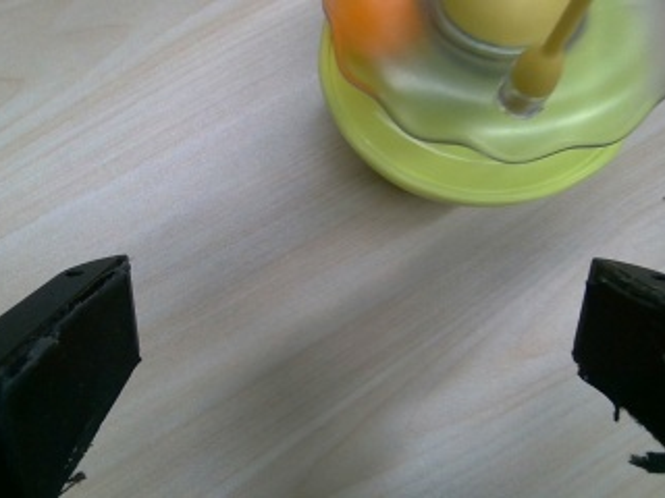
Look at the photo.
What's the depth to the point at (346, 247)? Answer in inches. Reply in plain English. From the lens, the point at (346, 247) is about 6.0in away.
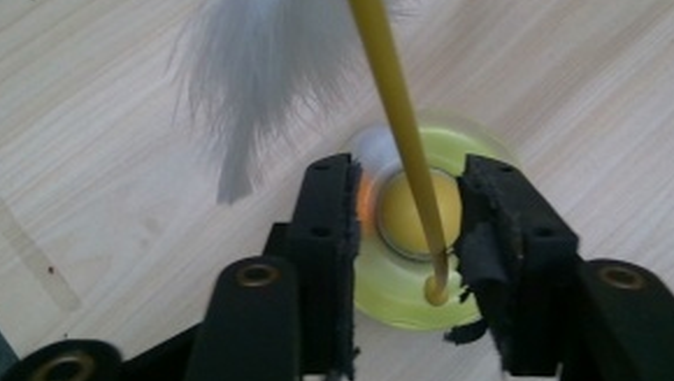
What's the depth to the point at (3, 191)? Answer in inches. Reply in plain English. From the lens, the point at (3, 191) is about 10.2in away.
